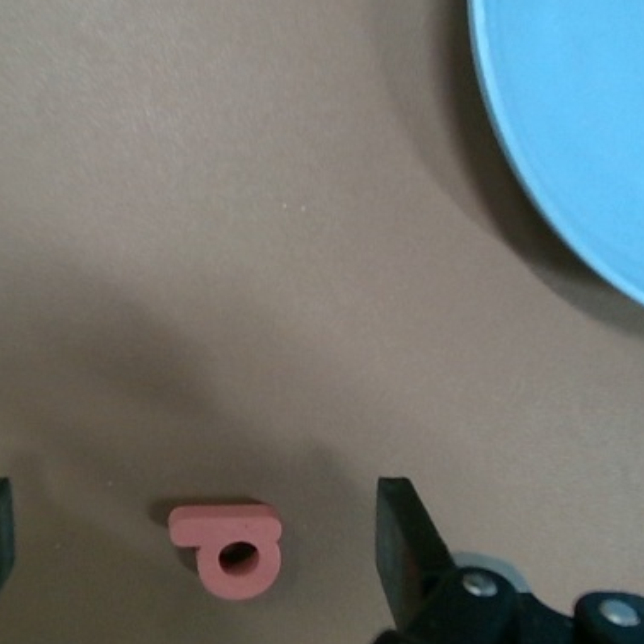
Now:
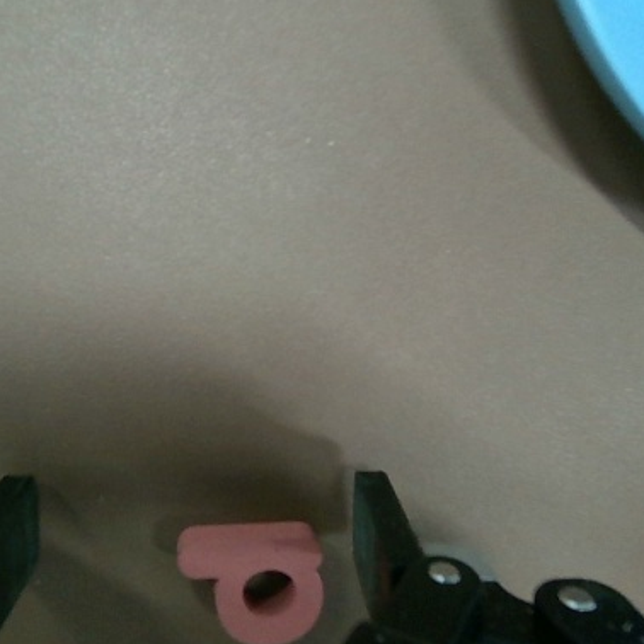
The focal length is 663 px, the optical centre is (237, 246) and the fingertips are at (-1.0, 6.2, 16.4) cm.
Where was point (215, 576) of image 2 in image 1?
[197, 545]
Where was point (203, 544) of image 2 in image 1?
[189, 520]
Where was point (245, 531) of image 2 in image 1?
[221, 510]
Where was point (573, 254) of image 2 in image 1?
[491, 301]
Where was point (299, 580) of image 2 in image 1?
[262, 549]
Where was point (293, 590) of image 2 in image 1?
[258, 557]
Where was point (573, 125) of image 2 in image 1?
[496, 200]
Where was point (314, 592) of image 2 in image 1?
[273, 559]
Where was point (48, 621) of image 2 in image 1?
[51, 561]
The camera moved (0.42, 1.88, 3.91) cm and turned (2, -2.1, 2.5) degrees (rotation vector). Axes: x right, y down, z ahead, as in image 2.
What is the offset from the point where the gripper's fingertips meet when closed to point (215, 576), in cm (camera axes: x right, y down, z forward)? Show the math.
Same point in image 1: (197, 545)
Lens distortion: small
Without the rotation = (197, 545) rotated by (-2, 2.1, -2.5) degrees = (235, 574)
Disparity in x = 235 - 215 = 20 px
Pixels from centre = 235 - 237 = -2 px
Depth = (focal length * move right - pixels from centre * move ahead) / disparity = (663 * 0.42 - (-2) * 3.91) / 20 = (278.46 - (-7.82)) / 20 = 286.28 / 20 = 14.3 cm
Right of the camera = (x - centre x) * depth / focal length = (215 - 237) * 14.3 / 663 = -0.5 cm
Down from the camera = (y - centre y) * depth / focal length = (576 - 246) * 14.3 / 663 = 7.1 cm
Offset = (right, down, depth) - fingertips = (-0.5, 7.1, 14.3) - (-1.0, 6.2, 16.4) = (0.5, 0.9, -2.1) cm
Between the fingers? yes
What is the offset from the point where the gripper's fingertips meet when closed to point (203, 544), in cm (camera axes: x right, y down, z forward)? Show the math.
Same point in image 1: (189, 520)
Lens distortion: small
Without the rotation = (189, 520) rotated by (-2, 2.1, -2.5) degrees = (225, 548)
Disparity in x = 225 - 203 = 22 px
Pixels from centre = 225 - 237 = -12 px
Depth = (focal length * move right - pixels from centre * move ahead) / disparity = (663 * 0.42 - (-12) * 3.91) / 22 = (278.46 - (-46.92)) / 22 = 325.38 / 22 = 14.8 cm
Right of the camera = (x - centre x) * depth / focal length = (203 - 237) * 14.8 / 663 = -0.8 cm
Down from the camera = (y - centre y) * depth / focal length = (544 - 246) * 14.8 / 663 = 6.7 cm
Offset = (right, down, depth) - fingertips = (-0.8, 6.7, 14.8) - (-1.0, 6.2, 16.4) = (0.2, 0.5, -1.6) cm
Between the fingers? yes
